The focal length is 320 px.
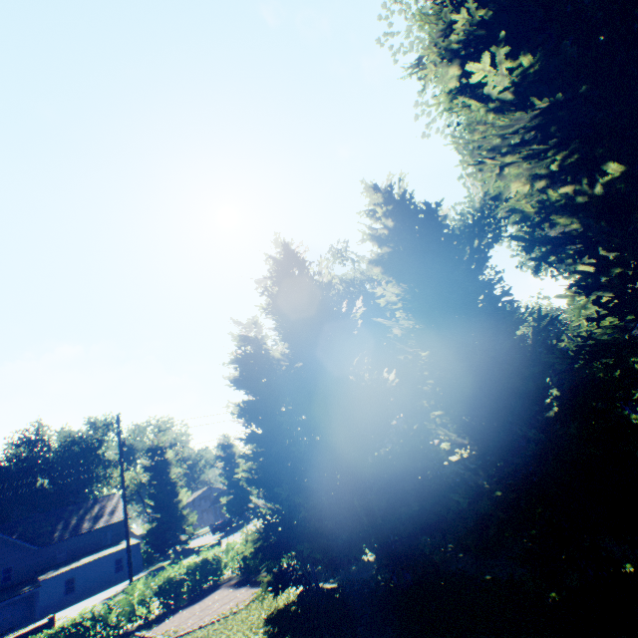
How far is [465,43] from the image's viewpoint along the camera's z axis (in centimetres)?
810

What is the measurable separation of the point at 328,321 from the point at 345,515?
22.1ft

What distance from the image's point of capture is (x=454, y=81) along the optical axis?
9.01 metres

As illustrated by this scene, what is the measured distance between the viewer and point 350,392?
40.0ft

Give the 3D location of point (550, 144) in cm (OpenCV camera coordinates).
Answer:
(468, -353, 645)

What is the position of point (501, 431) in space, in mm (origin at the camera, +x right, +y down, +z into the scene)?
(4722, 2895, 8234)

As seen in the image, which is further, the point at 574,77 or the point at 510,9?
the point at 510,9

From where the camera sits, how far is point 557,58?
644cm

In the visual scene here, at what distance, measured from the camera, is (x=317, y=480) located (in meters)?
11.6

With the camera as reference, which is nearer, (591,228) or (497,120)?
(591,228)

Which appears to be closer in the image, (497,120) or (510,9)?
(510,9)

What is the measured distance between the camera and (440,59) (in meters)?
8.97

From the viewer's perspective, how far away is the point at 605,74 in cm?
599

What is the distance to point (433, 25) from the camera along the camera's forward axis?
359 inches

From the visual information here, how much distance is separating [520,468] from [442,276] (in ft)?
16.2

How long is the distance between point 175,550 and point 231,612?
3563 cm

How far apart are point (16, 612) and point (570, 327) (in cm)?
6005

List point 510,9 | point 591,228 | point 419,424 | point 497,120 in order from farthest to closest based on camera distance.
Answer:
point 419,424 > point 497,120 > point 510,9 > point 591,228

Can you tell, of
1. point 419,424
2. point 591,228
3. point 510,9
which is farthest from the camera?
point 419,424

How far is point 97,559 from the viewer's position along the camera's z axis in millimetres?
39312

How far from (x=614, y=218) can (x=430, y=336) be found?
184 inches

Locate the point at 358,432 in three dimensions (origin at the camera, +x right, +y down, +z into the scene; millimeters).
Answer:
(1326, 3810, 10742)

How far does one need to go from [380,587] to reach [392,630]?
116 inches
